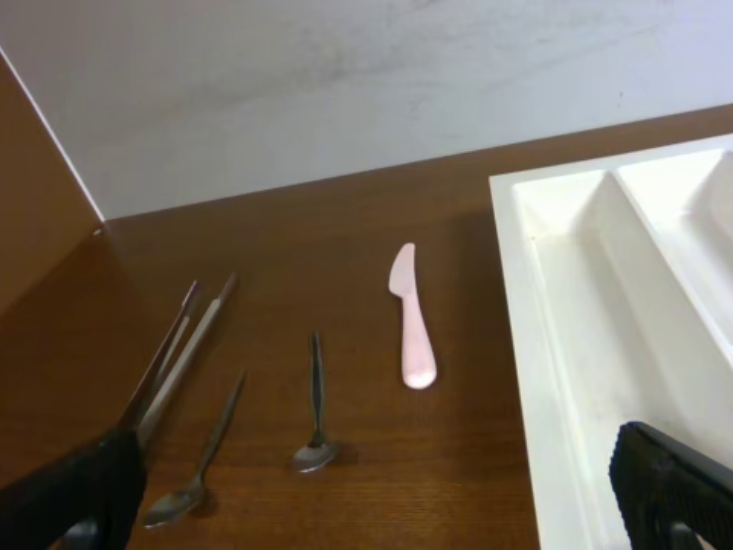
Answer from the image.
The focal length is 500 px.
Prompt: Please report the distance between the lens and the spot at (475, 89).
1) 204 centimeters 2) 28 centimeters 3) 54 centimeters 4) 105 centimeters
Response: 3

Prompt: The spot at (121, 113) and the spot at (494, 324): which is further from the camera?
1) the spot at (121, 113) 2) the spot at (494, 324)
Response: 1

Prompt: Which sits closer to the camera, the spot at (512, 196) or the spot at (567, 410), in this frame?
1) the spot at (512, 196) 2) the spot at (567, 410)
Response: 2

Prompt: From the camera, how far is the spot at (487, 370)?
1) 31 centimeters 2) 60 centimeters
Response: 1

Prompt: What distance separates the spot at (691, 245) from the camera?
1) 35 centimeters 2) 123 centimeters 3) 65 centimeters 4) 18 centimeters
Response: 1

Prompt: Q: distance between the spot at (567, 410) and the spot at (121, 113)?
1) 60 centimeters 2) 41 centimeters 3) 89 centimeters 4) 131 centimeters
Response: 1

